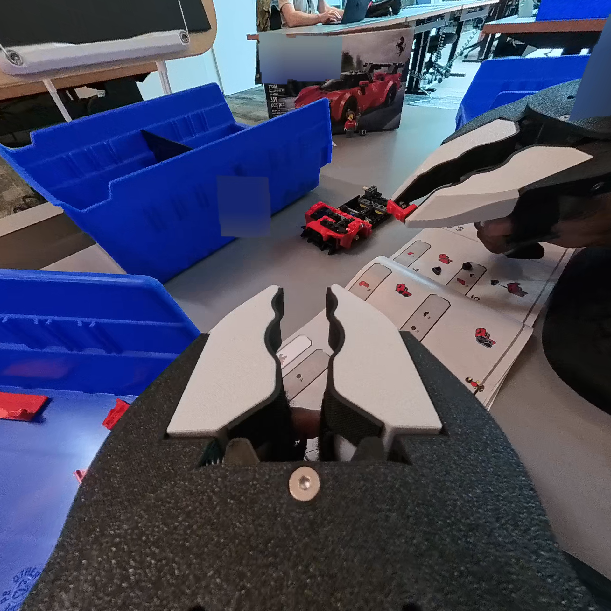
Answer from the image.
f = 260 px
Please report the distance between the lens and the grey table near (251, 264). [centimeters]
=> 27.2 centimeters
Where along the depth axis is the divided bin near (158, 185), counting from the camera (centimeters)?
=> 20.2 centimeters
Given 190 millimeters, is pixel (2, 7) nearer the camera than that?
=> no
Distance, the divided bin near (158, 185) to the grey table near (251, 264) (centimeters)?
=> 10.4 centimeters
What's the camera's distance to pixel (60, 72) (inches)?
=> 11.5 inches
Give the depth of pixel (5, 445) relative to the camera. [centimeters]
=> 16.0 centimeters
